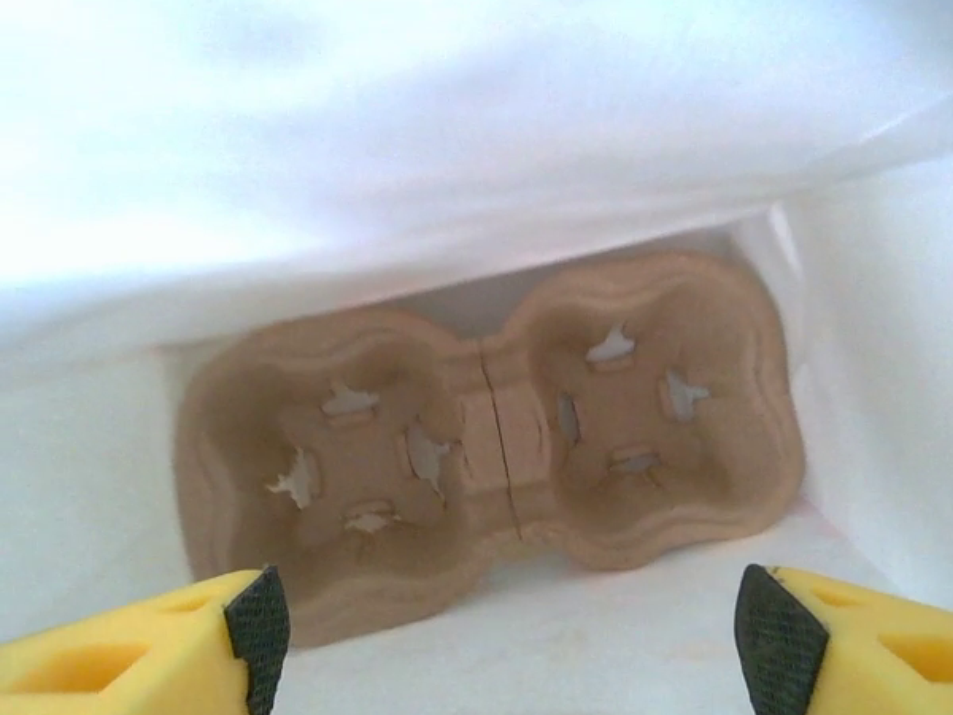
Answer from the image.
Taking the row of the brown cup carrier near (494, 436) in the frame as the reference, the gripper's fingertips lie below it.
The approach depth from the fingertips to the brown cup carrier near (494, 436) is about 11 cm.
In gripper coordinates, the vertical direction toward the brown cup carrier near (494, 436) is down.
